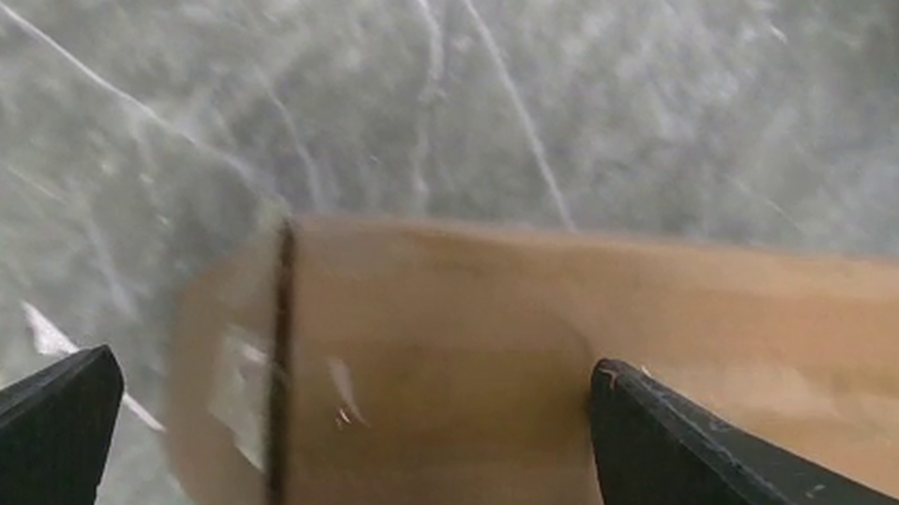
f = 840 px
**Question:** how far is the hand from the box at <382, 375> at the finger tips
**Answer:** 0.8 centimetres

